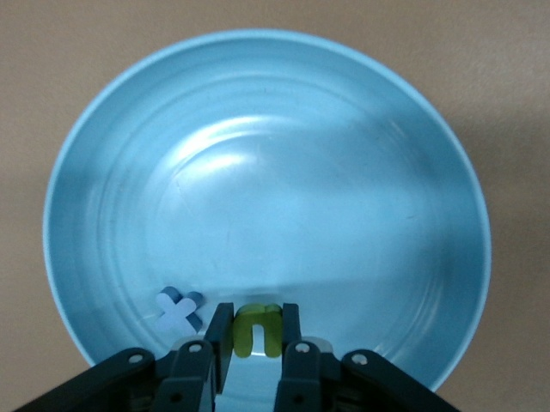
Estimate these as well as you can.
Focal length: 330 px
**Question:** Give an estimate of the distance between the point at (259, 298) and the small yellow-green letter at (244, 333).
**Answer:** about 3 centimeters

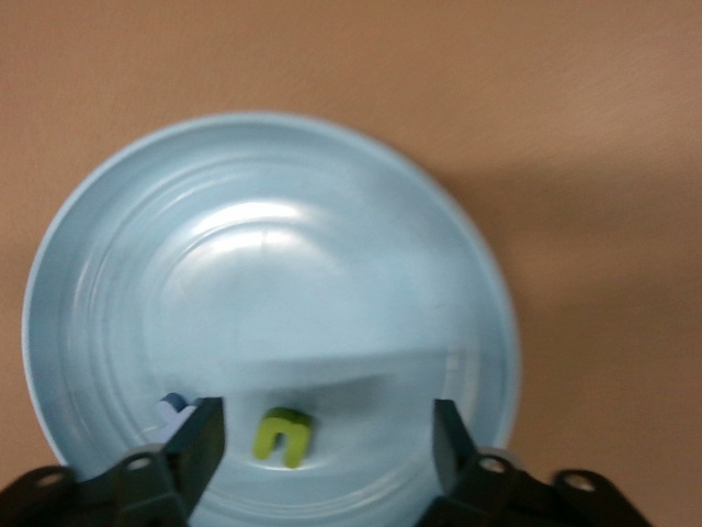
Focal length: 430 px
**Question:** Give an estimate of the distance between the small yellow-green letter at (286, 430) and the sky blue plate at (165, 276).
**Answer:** about 9 centimeters

